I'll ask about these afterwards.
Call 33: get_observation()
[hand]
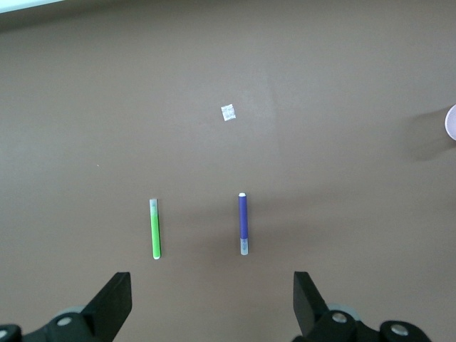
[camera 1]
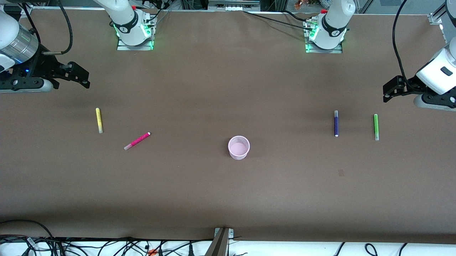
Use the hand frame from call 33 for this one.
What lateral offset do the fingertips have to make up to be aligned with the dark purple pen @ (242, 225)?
right by 3.6 centimeters
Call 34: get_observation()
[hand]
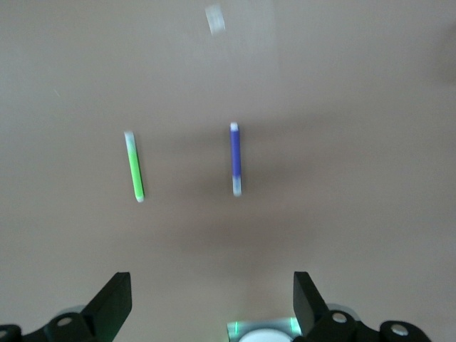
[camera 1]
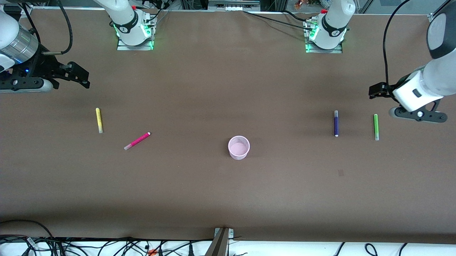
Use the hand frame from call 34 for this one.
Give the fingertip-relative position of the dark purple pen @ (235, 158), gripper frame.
right by 1.9 centimeters, up by 6.0 centimeters and forward by 34.8 centimeters
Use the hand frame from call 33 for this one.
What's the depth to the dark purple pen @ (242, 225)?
58.2 centimeters
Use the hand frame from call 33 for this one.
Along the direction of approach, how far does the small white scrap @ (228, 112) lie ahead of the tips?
41.6 centimeters
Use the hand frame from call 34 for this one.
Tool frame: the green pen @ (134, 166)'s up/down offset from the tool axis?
up by 4.5 centimeters
